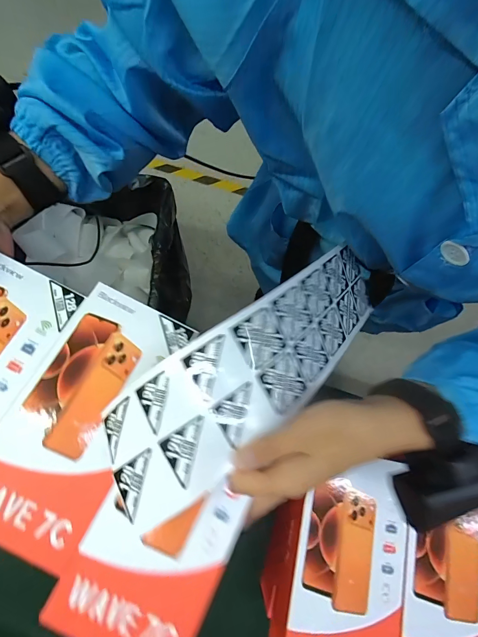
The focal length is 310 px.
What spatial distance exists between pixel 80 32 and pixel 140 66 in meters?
0.078

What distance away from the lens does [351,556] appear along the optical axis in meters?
0.260

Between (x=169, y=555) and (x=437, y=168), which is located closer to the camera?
(x=437, y=168)

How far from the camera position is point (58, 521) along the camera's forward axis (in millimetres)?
205

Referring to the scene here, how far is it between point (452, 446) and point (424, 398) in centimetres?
3.3

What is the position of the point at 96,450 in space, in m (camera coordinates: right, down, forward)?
(-0.099, 0.091, 0.215)

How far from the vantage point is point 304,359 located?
23.8 cm

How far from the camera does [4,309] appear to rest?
238mm

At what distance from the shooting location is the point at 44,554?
0.651 feet

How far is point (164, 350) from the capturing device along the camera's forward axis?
0.240 meters

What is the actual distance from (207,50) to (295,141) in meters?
0.090

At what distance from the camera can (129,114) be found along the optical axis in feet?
0.872

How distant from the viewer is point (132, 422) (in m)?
0.204

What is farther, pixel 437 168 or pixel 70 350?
pixel 70 350

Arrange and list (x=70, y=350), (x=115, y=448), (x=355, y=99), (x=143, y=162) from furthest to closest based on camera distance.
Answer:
(x=143, y=162) → (x=70, y=350) → (x=115, y=448) → (x=355, y=99)

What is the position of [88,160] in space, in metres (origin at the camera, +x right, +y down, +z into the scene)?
(-0.124, -0.130, 0.256)

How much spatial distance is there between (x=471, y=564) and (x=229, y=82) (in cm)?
41.8

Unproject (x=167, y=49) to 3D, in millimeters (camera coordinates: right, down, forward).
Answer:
(-50, -189, 219)

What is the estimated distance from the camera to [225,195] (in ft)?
4.241

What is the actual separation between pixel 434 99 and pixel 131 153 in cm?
24.4

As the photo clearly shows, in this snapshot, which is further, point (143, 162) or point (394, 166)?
point (143, 162)

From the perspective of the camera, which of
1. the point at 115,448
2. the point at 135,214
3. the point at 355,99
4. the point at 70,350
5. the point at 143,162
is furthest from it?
the point at 135,214

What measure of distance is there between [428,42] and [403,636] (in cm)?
40.0
